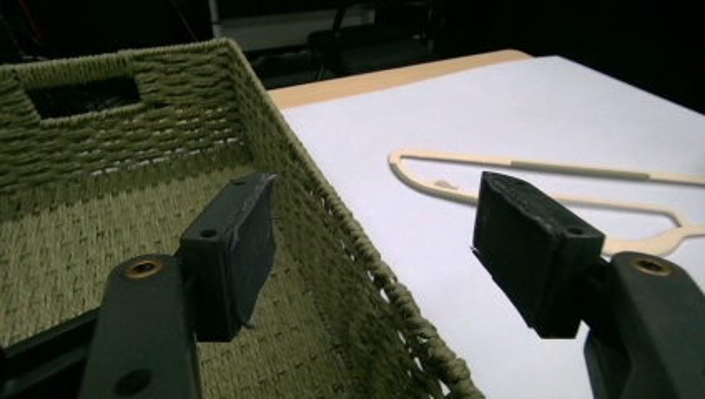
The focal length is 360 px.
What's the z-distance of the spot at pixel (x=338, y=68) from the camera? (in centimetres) 117.4 centimetres.
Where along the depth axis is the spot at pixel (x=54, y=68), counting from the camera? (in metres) 0.292 metres.
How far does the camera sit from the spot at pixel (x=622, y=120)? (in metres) 0.506 metres.
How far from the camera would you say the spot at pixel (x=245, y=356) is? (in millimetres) 231 millimetres.
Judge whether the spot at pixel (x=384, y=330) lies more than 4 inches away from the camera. Yes.
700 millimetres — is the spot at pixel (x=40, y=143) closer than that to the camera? Yes.
